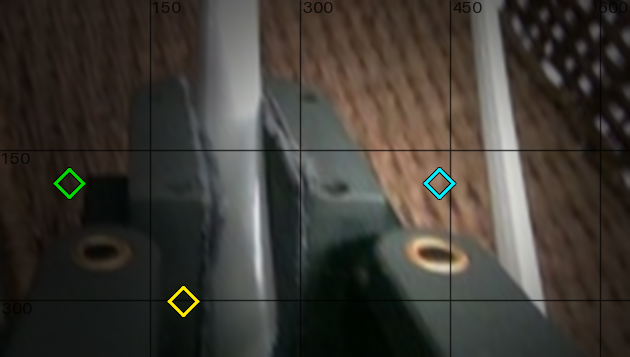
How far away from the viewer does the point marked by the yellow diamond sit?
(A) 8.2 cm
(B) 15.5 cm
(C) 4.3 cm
(A)
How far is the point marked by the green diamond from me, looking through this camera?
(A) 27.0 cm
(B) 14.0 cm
(A)
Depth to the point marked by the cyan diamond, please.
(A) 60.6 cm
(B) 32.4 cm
(B)
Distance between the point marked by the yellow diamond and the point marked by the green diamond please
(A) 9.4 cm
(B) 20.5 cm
(B)
